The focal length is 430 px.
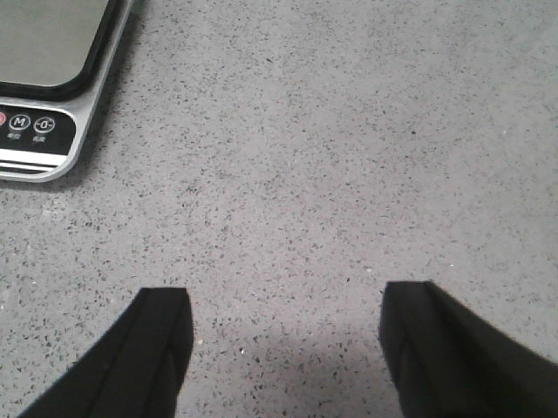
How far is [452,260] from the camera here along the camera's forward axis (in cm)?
28.0

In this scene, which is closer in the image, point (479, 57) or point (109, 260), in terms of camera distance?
point (109, 260)

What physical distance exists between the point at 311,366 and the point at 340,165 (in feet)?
0.454

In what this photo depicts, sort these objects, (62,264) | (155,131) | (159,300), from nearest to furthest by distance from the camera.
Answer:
(159,300) < (62,264) < (155,131)

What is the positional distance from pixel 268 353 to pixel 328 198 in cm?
11.0

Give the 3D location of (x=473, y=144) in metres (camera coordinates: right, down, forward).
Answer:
(0.152, -0.042, 0.333)

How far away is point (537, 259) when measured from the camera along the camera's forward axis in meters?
0.288

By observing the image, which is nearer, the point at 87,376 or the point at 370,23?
the point at 87,376

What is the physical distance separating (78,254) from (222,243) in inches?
3.28

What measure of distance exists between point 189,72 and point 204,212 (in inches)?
4.89

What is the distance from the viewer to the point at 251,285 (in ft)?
0.836

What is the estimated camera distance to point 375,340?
247 millimetres

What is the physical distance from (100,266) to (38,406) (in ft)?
0.629

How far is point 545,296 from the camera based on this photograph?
0.902 ft

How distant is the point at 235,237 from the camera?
10.60 inches

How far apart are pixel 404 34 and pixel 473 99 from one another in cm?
8.9

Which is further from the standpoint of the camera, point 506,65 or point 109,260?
point 506,65

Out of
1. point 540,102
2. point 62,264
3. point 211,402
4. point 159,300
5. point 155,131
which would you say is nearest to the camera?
point 159,300

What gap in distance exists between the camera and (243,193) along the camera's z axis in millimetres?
286

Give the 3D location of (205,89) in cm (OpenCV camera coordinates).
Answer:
(-5.4, -8.4, 32.9)

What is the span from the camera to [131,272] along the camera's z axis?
0.818 ft

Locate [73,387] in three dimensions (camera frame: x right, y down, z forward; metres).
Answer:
(-0.034, 0.032, 0.073)

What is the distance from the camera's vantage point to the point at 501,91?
0.367 metres
